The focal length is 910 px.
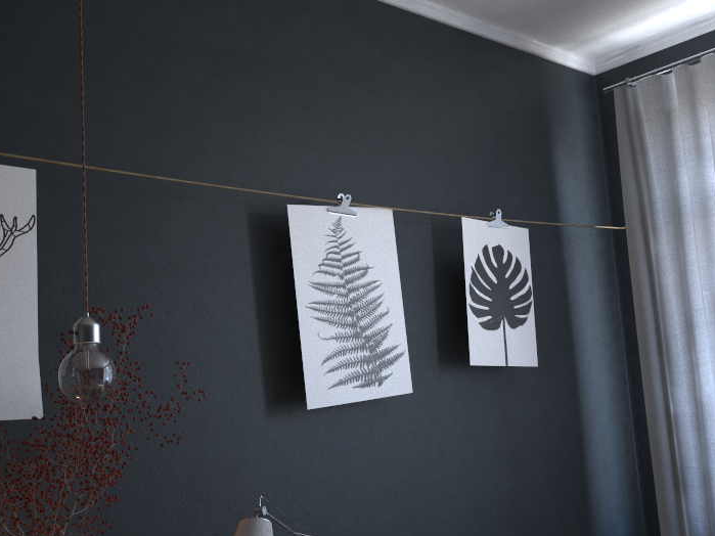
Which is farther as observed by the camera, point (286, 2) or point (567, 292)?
point (567, 292)

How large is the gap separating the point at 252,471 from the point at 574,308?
1.84 metres

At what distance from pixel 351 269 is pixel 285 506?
80 cm

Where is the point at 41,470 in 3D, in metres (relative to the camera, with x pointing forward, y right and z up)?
(2.00, -0.68, -0.44)

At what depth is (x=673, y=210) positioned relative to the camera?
3.87 meters

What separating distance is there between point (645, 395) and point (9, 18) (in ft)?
9.44

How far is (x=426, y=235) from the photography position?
3468 mm

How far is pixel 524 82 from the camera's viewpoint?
4051 millimetres

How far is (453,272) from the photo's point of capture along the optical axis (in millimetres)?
3535

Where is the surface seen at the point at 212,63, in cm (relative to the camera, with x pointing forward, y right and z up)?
(295, -47, 66)

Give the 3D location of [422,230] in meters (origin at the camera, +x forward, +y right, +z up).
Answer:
(3.46, 0.25, 0.14)

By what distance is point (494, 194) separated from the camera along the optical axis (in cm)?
378

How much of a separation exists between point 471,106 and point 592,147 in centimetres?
87

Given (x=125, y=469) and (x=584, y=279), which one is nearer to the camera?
(x=125, y=469)

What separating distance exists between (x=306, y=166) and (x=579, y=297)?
157 centimetres

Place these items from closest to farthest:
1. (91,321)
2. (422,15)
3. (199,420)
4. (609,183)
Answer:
1. (91,321)
2. (199,420)
3. (422,15)
4. (609,183)

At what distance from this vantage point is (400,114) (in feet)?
11.4

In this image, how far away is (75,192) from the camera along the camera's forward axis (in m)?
2.57

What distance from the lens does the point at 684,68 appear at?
3.87 m

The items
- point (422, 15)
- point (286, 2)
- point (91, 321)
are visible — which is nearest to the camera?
point (91, 321)

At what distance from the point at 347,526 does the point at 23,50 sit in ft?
5.76

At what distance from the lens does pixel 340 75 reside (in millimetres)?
3315

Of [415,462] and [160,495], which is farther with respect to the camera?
[415,462]
